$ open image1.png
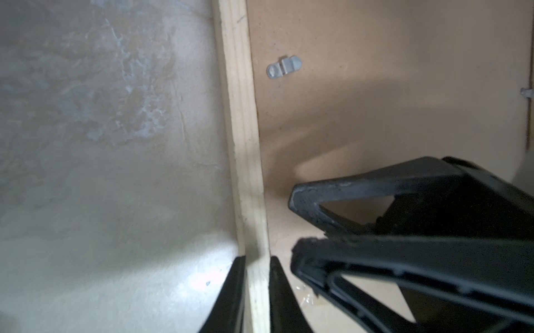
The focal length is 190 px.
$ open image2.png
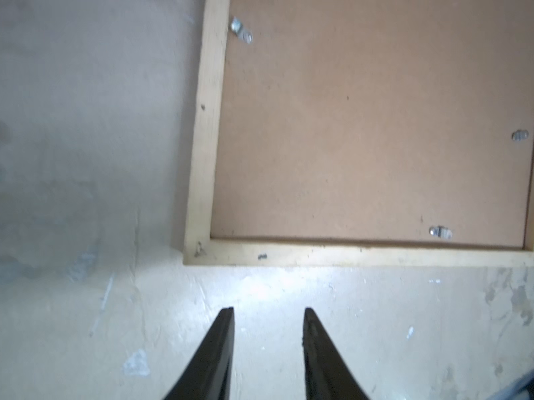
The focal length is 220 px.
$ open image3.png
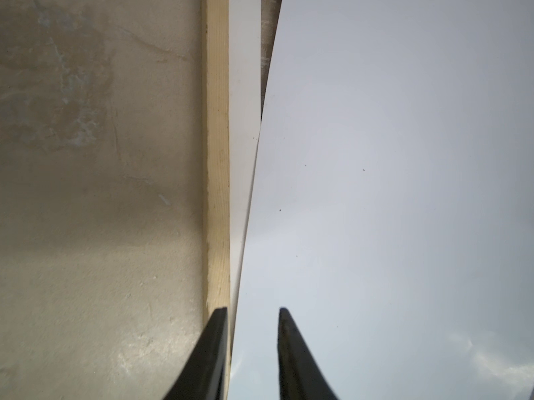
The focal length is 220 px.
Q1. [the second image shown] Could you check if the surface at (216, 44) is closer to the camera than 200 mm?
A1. Yes.

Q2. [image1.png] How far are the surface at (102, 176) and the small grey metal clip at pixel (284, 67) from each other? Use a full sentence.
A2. The straight-line distance between the surface at (102, 176) and the small grey metal clip at pixel (284, 67) is 120 mm.

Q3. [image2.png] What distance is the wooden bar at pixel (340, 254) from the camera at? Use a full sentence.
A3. The wooden bar at pixel (340, 254) is at a depth of 176 mm.

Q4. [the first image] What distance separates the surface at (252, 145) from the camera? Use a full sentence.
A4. The surface at (252, 145) appears at a camera distance of 100 mm.

